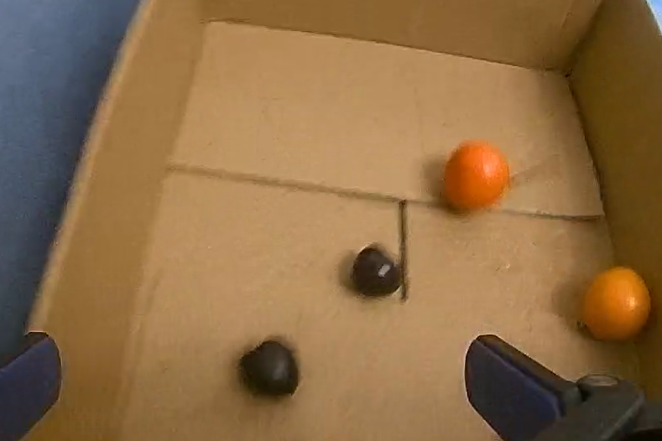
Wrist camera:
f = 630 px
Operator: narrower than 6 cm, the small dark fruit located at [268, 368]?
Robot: Yep.
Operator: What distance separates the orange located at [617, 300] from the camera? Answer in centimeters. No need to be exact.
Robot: 28 cm.
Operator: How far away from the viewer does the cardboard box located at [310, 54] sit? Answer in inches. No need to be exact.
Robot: 16 in.
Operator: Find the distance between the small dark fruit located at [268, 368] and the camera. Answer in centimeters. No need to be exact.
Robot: 26 cm.
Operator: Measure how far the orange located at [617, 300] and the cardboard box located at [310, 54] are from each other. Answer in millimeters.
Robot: 247 mm.
